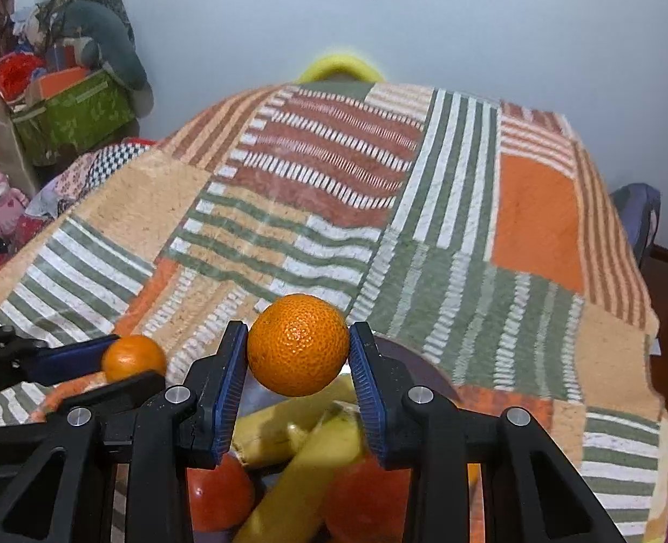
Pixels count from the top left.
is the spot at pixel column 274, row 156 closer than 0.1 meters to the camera no
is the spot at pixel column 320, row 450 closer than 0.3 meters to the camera yes
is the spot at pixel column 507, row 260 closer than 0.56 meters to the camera yes
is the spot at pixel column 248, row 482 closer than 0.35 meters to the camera yes
